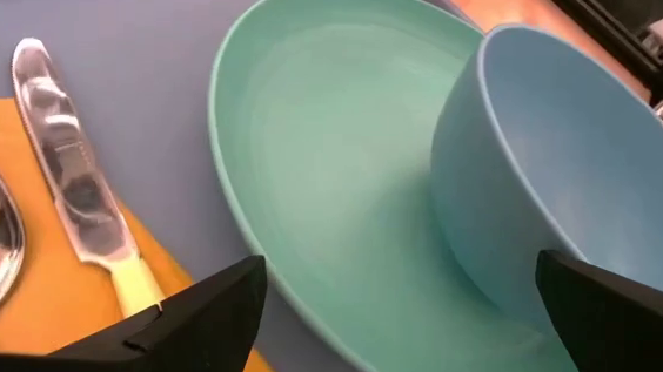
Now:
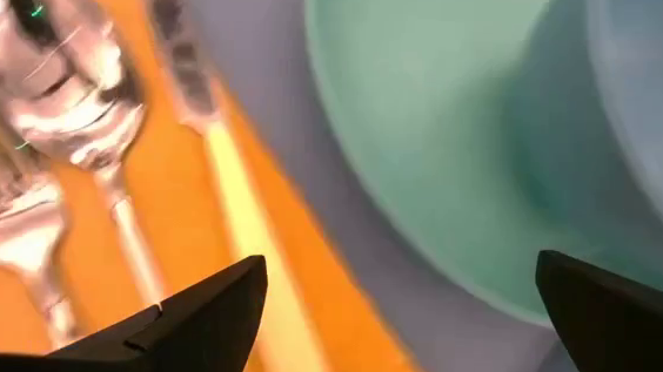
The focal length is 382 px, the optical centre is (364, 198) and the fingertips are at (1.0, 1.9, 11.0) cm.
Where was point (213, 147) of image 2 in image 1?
[118, 279]
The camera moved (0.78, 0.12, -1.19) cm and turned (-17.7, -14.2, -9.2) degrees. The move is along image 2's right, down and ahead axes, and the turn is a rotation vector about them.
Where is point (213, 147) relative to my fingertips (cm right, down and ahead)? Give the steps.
Match in image 1: (118, 279)
Lens distortion: too large to triangulate
Depth ≈ 13.8 cm
Right of the camera = (x − centre x) × depth / focal length = (213 − 364) × 13.8 / 382 = -5.5 cm
Down from the camera = (y − centre y) × depth / focal length = (147 − 198) × 13.8 / 382 = -1.8 cm
From the fingertips = (right, down, depth) − fingertips = (-5.5, -1.8, 13.8) − (1.0, 1.9, 11.0) = (-6.5, -3.7, 2.8) cm
If I closed now, would that point be between the fingertips? no
